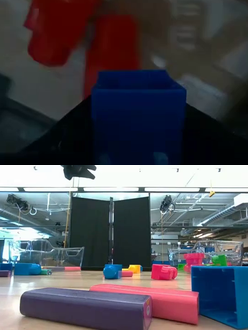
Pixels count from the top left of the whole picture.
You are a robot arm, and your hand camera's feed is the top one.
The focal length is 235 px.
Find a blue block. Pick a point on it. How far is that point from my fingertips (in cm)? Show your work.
Where the fingertips would meet: pixel (132, 103), depth ~ 10.9 cm
Blue block: pixel (138, 112), depth ~ 7.6 cm
Forward = object depth - fingertip depth = 7.6 - 10.9 = -3.3 cm
Right of the fingertips ~ -0.1 cm
Down from the fingertips ~ -0.2 cm
Distance = sqrt(forward**2 + right**2 + down**2) = sqrt((-3.3)**2 + (-0.1)**2 + (-0.2)**2) = 3.3 cm
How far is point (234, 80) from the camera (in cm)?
17.5
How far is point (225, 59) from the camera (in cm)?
16.9
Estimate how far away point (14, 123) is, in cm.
20.8
